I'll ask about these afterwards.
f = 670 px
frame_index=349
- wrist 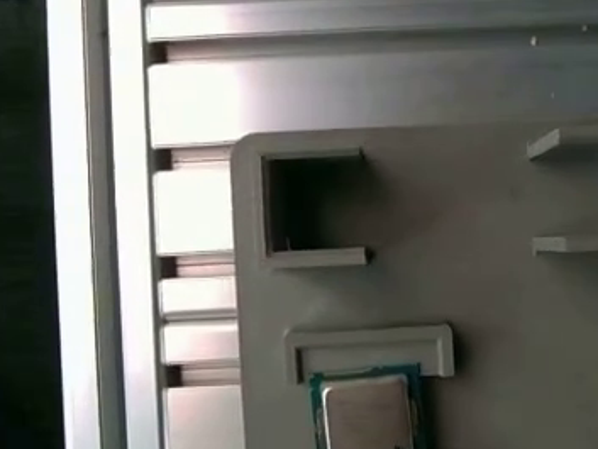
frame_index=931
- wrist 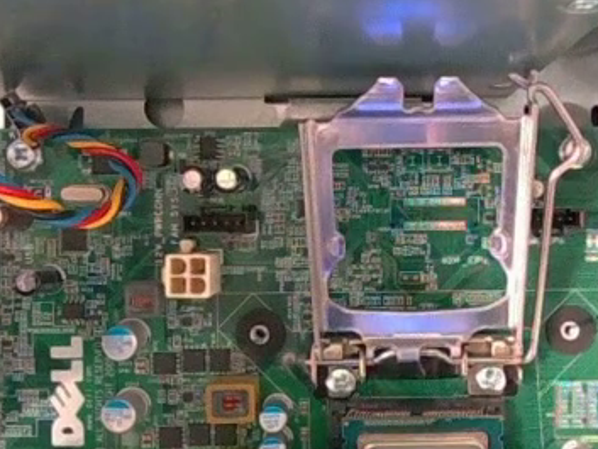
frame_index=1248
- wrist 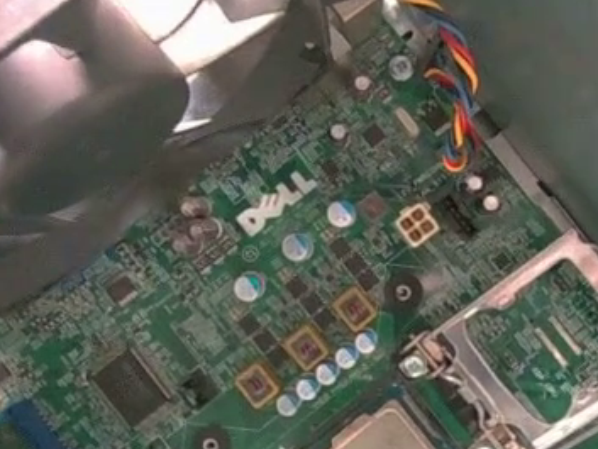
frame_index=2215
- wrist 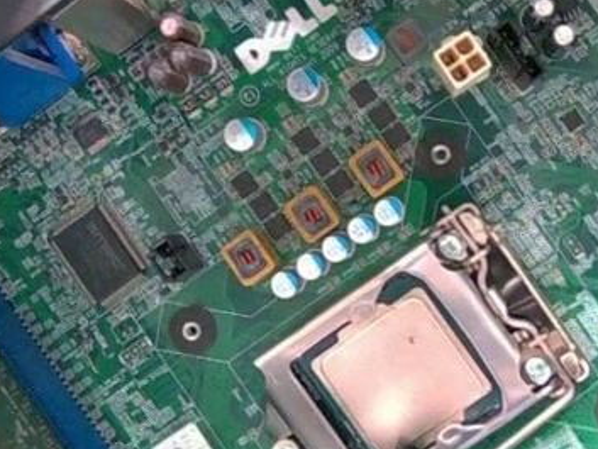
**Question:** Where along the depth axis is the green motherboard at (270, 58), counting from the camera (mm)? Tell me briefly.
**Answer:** Roughly 167 mm.

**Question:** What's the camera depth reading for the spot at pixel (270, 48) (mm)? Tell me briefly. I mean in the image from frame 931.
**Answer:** It's 122 mm away.

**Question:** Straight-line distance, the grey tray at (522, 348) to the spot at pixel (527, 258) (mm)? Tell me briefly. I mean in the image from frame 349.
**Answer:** ~33 mm

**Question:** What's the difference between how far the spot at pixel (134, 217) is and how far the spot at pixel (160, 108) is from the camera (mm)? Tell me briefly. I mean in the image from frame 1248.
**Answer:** The spot at pixel (134, 217) sits 45 mm further back.

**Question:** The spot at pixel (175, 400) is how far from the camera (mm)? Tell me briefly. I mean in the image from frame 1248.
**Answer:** It's about 212 mm away.

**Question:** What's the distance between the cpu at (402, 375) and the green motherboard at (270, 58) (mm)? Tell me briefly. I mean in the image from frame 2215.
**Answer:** Estimated: 83 mm.

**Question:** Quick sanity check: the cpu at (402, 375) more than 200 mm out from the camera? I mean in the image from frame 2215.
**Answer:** nope

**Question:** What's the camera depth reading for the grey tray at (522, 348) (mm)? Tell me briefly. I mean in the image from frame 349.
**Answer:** 234 mm, roughly.

